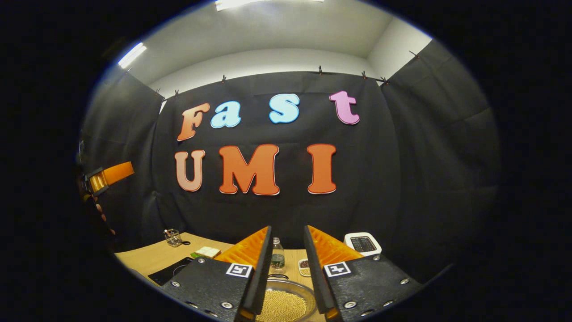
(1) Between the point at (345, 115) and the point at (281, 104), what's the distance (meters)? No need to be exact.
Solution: 0.35
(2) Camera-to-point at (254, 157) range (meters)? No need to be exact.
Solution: 0.72
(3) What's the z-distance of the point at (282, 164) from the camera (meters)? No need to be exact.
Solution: 0.71
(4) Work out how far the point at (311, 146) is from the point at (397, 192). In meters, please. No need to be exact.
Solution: 0.60
